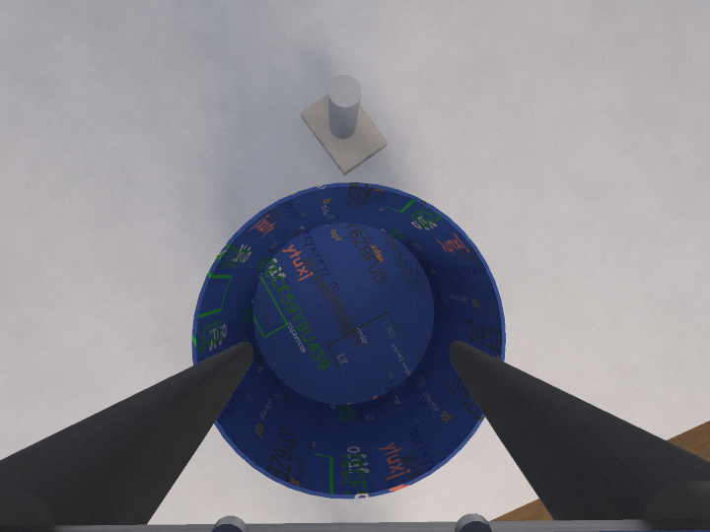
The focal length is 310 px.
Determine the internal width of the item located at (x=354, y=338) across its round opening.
About 6.8 in
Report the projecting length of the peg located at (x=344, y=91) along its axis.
About 2.2 in
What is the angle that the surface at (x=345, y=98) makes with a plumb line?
About 90 deg
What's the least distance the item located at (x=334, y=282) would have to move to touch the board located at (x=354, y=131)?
About 1.7 in
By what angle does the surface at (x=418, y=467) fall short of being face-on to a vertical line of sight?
About 90 deg
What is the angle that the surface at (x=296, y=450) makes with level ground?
About 90 deg
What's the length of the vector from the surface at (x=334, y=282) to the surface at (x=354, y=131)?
About 5.6 in
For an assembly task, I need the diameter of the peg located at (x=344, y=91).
About 1.0 in
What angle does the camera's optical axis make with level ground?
About 85 deg
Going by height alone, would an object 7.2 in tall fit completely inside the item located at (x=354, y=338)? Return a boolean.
False
